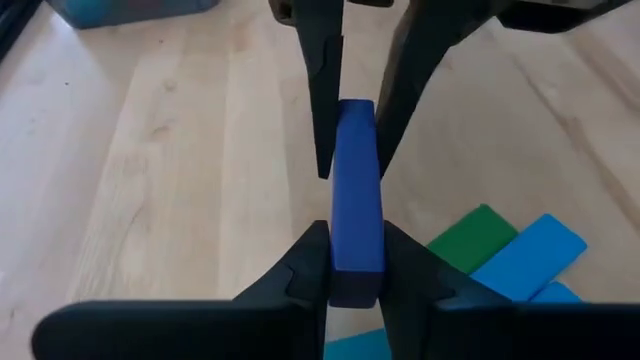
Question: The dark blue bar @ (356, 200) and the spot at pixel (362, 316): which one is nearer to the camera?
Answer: dark blue bar @ (356, 200)

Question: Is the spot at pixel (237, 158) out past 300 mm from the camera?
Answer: Nope.

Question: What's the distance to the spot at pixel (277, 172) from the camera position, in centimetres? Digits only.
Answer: 22.4

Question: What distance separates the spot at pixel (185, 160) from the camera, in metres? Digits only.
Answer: 0.240

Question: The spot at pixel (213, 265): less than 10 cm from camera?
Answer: Nope.

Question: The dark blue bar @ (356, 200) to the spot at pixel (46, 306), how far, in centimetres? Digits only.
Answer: 21.0

